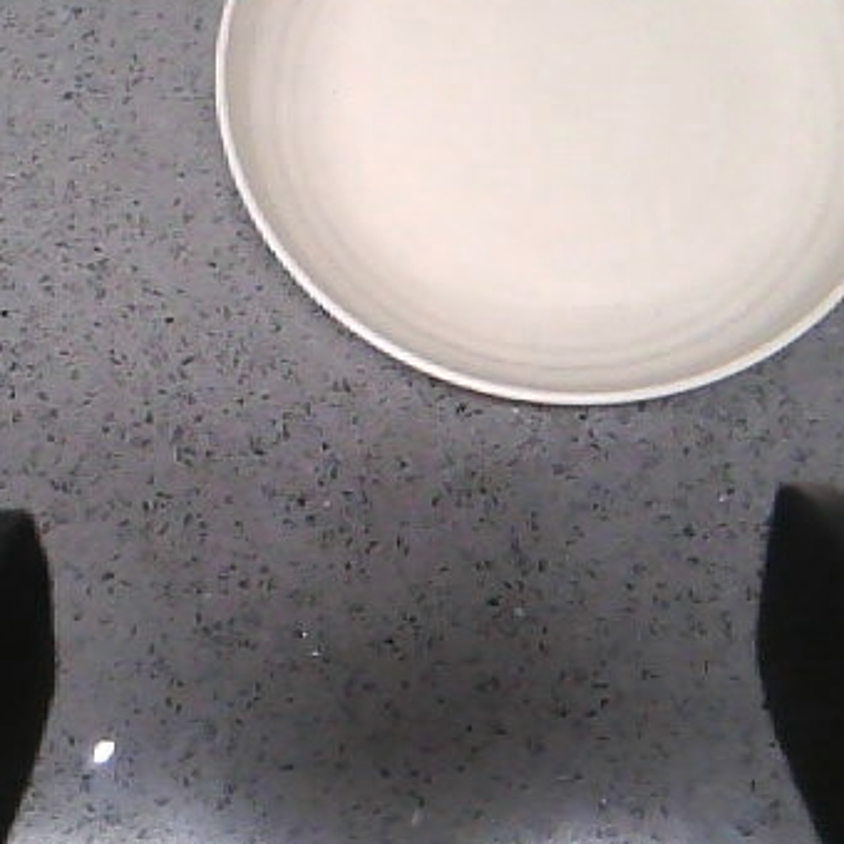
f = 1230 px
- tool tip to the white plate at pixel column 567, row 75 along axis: 26.1 centimeters
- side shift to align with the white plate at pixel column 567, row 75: right by 5.3 centimeters
